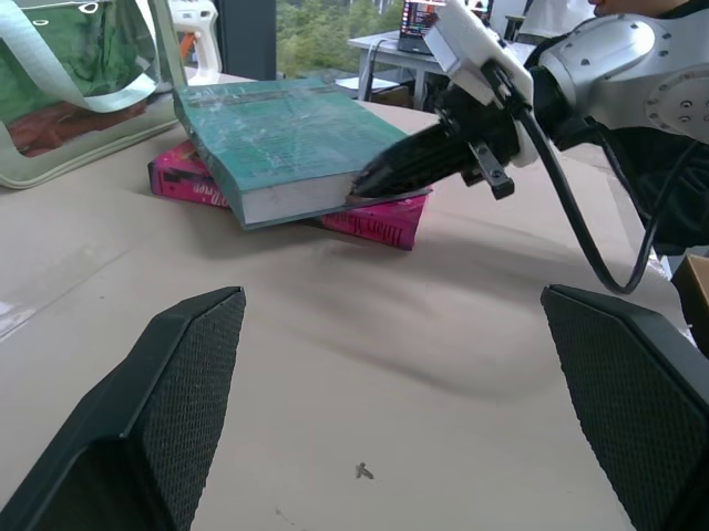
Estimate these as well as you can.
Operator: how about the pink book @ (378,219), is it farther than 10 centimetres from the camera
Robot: yes
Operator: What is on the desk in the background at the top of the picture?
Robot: A laptop
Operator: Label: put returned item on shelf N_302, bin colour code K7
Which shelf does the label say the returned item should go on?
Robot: Shelf N_302
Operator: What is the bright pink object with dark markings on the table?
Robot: It looks like a pink book or box.
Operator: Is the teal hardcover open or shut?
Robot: The teal hardcover is shut.
